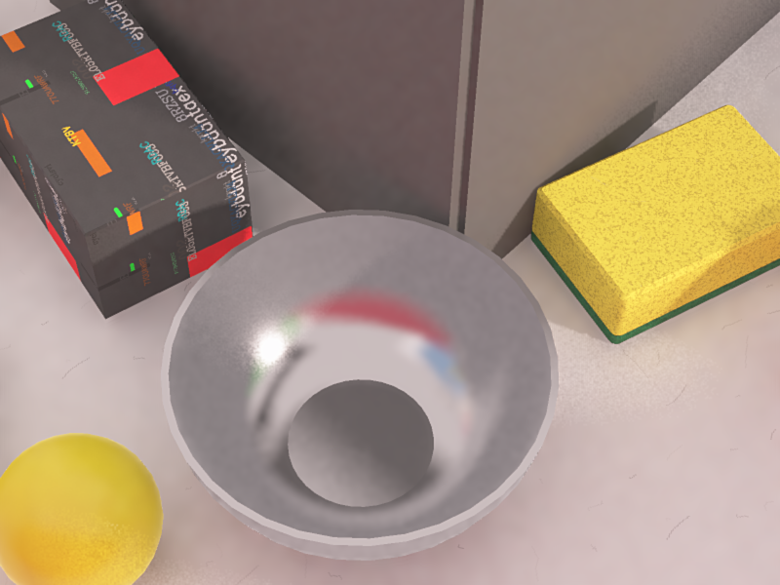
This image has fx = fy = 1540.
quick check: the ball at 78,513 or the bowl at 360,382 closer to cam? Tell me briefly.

The closer one is the ball.

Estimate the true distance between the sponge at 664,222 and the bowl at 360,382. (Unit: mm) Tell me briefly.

They're about 152mm apart.

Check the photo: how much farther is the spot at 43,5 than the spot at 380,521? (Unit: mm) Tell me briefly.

About 179mm.

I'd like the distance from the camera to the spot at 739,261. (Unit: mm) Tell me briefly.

Close to 690mm.

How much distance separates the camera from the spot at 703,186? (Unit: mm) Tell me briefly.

Roughly 696mm.

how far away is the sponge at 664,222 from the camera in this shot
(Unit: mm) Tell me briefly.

Looks like 684mm.

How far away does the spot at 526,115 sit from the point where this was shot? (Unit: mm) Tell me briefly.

It's roughly 642mm from the lens.

